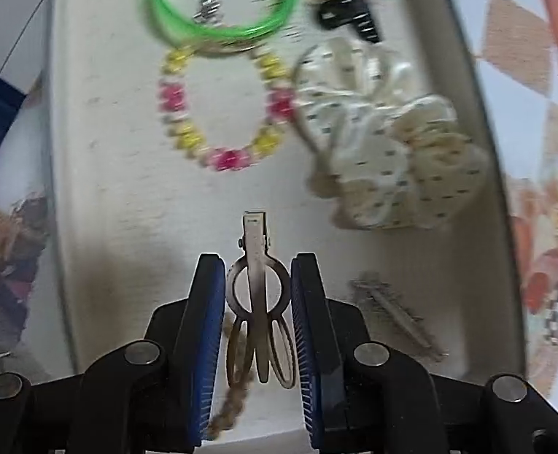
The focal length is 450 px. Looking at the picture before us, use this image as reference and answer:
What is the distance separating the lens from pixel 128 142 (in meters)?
0.20

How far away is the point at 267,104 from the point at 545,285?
0.20 meters

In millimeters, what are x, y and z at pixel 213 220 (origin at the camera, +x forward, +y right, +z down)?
(210, -31, -3)

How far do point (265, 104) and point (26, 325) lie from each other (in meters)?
0.17

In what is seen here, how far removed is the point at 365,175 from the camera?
198 mm

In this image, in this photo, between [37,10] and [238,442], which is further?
[37,10]

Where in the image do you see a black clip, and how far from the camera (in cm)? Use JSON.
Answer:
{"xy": [346, 14], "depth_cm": 21.6}

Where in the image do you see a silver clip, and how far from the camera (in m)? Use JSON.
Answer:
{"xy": [395, 314], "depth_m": 0.223}

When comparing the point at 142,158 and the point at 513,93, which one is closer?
the point at 142,158

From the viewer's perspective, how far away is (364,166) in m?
0.20

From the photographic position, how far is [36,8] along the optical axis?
2.428 ft

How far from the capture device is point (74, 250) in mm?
189

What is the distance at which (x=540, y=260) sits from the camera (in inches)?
9.82

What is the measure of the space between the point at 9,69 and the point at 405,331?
85.2 cm

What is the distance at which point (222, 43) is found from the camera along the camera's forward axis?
19.9 cm

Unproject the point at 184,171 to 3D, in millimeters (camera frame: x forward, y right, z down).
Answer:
(208, -44, -26)

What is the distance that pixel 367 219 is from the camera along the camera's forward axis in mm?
208

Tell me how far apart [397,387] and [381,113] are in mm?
154

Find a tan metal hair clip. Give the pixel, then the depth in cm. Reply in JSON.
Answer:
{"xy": [254, 280], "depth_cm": 13.0}

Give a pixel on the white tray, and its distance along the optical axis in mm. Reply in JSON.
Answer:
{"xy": [85, 164], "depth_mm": 201}

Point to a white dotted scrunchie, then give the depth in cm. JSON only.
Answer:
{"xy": [389, 138], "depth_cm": 19.9}
